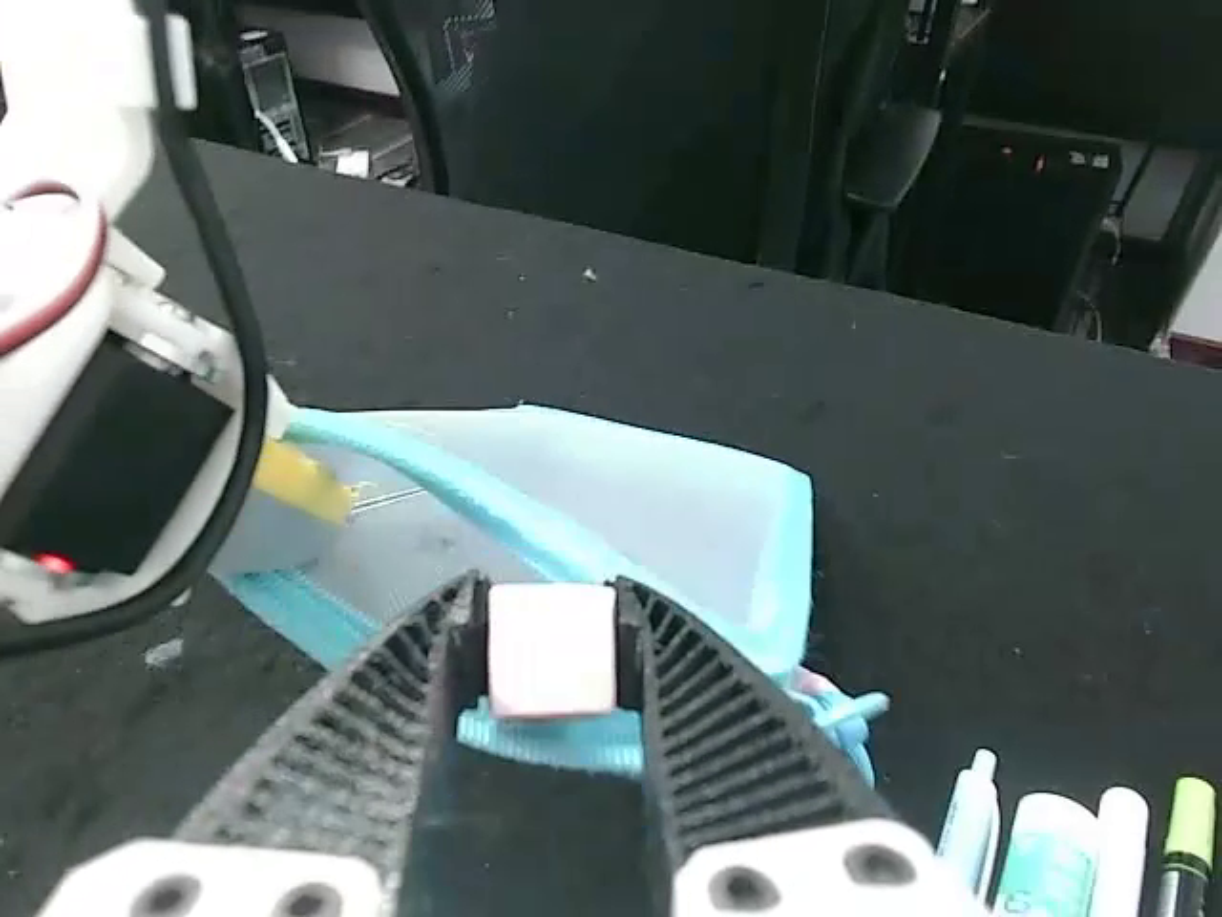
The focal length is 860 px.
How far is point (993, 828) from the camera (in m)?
0.24
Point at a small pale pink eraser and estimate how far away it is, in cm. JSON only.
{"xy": [556, 652], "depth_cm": 12.5}
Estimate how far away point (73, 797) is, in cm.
24.6
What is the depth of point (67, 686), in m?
0.27
